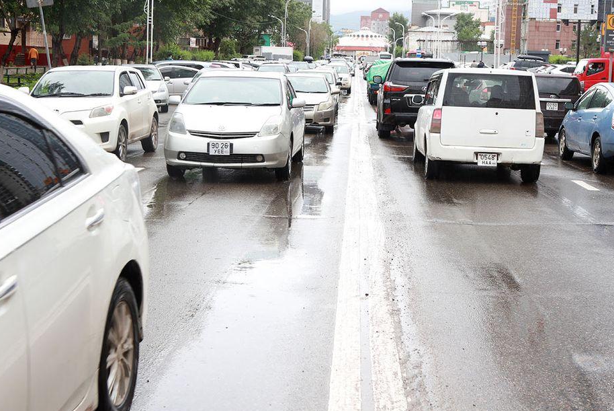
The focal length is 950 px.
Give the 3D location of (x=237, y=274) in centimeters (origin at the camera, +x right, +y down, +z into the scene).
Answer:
(-57, 57, 790)

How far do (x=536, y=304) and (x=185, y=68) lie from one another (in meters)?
32.9

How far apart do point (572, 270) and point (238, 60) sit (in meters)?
52.5

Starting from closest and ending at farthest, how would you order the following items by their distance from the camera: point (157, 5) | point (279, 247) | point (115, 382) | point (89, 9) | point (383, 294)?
point (115, 382)
point (383, 294)
point (279, 247)
point (89, 9)
point (157, 5)

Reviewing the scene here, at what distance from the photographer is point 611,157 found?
16069 mm

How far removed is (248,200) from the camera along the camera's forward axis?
12.3 metres

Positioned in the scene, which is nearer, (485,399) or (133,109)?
(485,399)

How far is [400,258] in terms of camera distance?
8671 mm

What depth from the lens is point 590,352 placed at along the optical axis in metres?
5.80

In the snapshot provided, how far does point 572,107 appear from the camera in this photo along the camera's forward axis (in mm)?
20677

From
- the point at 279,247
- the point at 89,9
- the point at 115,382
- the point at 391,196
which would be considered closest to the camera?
the point at 115,382

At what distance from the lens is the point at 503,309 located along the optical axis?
6.87 meters

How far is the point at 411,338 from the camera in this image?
241 inches

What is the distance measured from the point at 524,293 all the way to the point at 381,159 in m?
11.0

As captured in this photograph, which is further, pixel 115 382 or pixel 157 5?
pixel 157 5

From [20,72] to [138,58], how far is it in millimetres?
17015

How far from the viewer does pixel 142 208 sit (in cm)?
504

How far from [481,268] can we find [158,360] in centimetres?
363

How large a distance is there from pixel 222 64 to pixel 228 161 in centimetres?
2904

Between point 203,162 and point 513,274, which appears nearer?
point 513,274

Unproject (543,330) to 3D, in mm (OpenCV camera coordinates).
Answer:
(1582, 834, 6321)

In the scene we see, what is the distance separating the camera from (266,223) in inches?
415

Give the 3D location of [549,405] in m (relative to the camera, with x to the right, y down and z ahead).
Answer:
(1.25, 1.03, 4.89)
